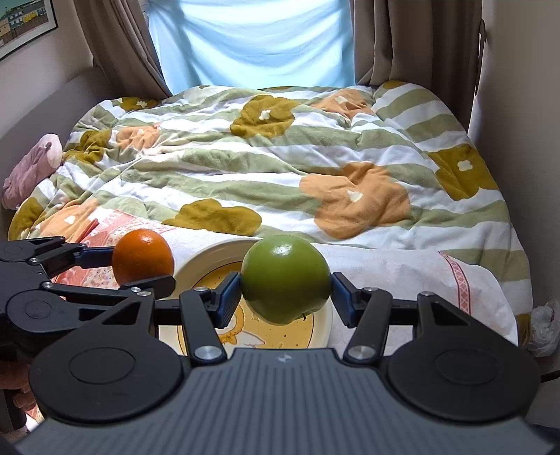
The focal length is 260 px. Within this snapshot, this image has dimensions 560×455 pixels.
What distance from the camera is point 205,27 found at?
3.778ft

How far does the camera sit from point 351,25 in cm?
103.2

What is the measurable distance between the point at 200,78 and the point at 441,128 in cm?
135.0

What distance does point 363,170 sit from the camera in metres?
0.70

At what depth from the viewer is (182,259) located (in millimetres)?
356

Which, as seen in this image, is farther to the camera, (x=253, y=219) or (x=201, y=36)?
(x=201, y=36)

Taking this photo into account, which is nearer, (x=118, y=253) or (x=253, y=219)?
(x=118, y=253)

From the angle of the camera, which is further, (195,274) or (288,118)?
(288,118)

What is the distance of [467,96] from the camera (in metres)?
0.93

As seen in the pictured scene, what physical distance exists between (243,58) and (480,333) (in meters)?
1.55

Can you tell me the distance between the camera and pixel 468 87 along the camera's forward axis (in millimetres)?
892

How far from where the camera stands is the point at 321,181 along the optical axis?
67.7 centimetres

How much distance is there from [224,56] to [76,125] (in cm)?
92.4

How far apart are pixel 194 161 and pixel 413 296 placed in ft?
2.48

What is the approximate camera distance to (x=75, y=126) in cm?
101.0

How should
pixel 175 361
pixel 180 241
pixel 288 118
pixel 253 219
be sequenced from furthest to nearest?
pixel 288 118 > pixel 253 219 > pixel 180 241 > pixel 175 361

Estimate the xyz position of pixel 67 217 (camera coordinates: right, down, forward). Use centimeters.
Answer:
(-79.4, 1.1, 71.7)

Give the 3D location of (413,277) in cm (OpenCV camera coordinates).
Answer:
(16.4, 7.9, 29.5)

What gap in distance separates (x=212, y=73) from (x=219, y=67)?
0.06 metres

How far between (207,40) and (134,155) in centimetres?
82.9

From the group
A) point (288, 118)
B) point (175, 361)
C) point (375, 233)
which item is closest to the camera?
point (175, 361)

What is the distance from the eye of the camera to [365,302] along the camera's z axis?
0.321 ft

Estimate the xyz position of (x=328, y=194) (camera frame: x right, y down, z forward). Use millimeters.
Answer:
(111, -51, 638)
